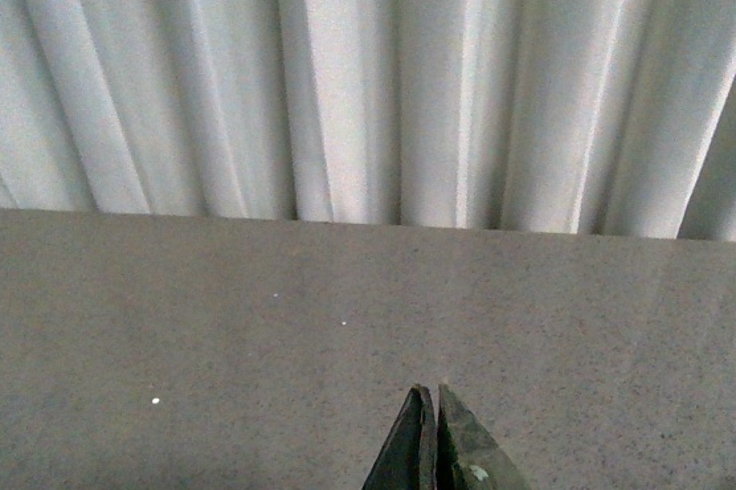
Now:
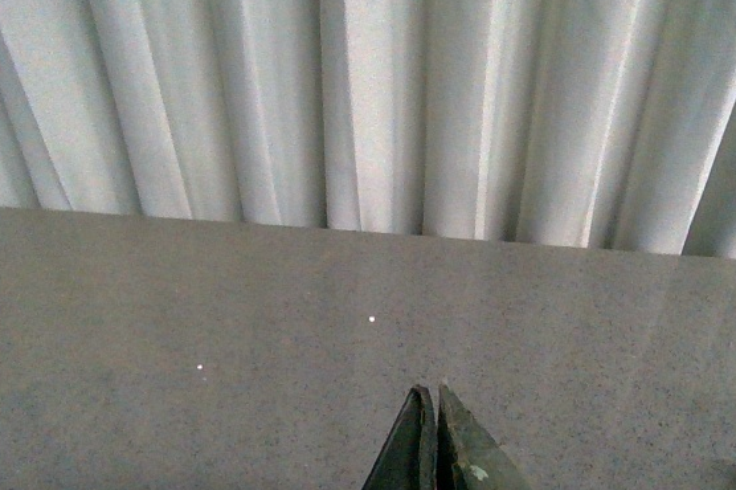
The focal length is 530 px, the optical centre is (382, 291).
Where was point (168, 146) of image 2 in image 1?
[118, 136]
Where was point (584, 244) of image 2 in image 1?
[573, 230]
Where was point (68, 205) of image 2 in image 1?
[12, 202]
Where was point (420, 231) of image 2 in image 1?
[397, 220]
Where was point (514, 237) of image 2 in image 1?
[498, 225]
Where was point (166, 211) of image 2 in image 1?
[120, 206]
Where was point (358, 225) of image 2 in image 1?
[329, 216]
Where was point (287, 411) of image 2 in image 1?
[248, 435]
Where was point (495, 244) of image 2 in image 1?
[479, 232]
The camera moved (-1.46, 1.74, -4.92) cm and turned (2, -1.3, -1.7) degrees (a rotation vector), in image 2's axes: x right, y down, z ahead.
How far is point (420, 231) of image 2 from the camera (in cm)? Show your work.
Same point in image 1: (397, 220)
Lens distortion: small
With the camera's turn undone = (397, 220) rotated by (-2, 1.3, 1.7) degrees = (411, 239)
Disparity in x = 411 - 420 = -9 px, too small to triangulate
Estimated depth ≈ 75.9 cm
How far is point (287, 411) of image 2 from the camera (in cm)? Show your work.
Same point in image 1: (248, 435)
Lens distortion: small
With the camera's turn undone = (248, 435) rotated by (-2, 1.3, 1.7) degrees = (255, 450)
Disparity in y = 450 - 411 = 39 px
Pixels from centre = 450 - 291 = 159 px
Depth = (focal length × move down - pixels from centre × move ahead) / disparity = (530 × 1.74 - 159 × (-4.92)) / 39 = (922.2 - (-782.28)) / 39 = 1704.48 / 39 = 43.7 cm
